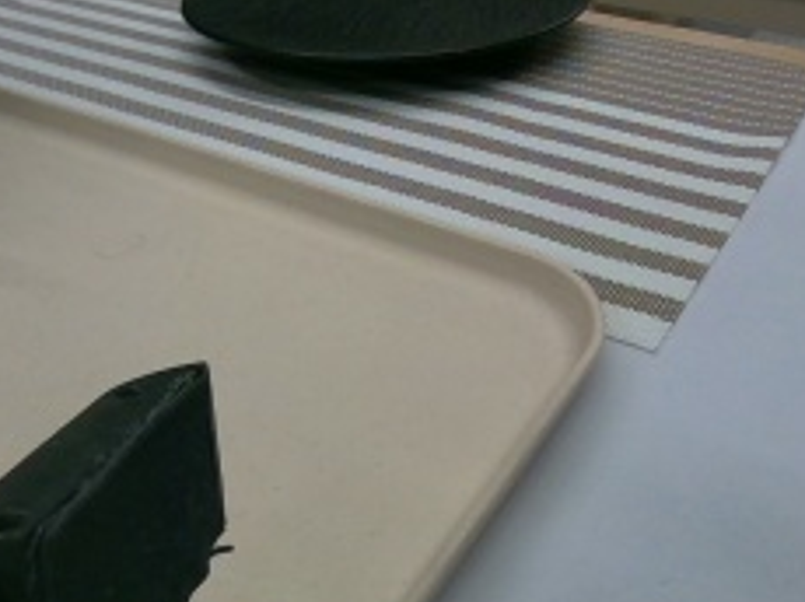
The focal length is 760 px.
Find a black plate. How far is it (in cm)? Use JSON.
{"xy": [376, 1], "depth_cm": 41.7}
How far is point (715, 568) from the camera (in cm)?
15.5
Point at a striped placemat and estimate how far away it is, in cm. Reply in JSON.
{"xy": [593, 152], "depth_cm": 29.9}
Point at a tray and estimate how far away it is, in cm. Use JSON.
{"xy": [82, 253], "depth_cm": 23.8}
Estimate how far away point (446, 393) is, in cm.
19.1
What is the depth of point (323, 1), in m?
0.414
